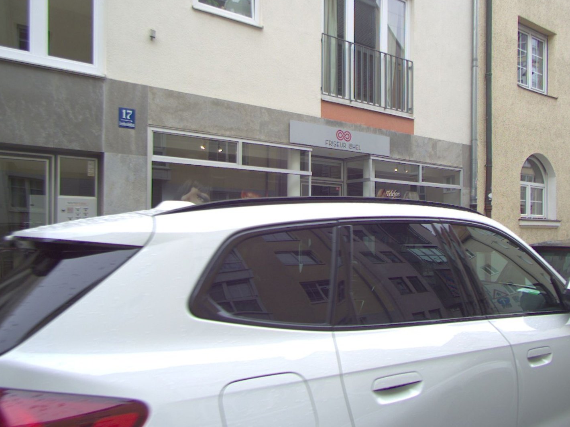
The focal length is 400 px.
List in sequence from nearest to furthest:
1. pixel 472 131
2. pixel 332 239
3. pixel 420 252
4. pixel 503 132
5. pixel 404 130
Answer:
pixel 332 239 < pixel 420 252 < pixel 404 130 < pixel 472 131 < pixel 503 132

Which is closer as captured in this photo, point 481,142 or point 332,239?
point 332,239

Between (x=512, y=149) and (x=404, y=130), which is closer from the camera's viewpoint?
(x=404, y=130)

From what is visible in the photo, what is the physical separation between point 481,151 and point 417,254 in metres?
8.40

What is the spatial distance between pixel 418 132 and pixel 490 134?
2.47 m

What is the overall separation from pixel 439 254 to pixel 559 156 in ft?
38.0

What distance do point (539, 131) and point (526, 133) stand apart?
2.13 ft

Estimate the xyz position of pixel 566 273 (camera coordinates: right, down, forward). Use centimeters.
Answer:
(151, 30, 207)

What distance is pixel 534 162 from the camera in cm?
1062

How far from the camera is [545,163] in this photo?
10.5m

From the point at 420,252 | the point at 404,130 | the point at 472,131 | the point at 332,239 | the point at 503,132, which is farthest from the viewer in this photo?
the point at 503,132

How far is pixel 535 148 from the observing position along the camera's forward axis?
33.4 ft

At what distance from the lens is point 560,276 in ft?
7.31

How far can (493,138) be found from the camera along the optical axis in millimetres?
9220

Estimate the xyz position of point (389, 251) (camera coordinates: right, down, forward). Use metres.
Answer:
(0.45, 0.15, 1.62)

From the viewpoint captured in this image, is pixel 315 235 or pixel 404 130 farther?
pixel 404 130

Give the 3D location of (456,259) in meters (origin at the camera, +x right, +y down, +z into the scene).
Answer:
(0.79, 0.20, 1.77)

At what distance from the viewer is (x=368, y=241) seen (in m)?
1.60

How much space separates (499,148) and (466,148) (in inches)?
50.7

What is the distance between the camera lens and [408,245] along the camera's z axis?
5.57 ft

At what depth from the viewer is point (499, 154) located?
30.7ft

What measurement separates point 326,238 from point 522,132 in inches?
411

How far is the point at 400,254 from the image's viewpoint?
1.68 metres
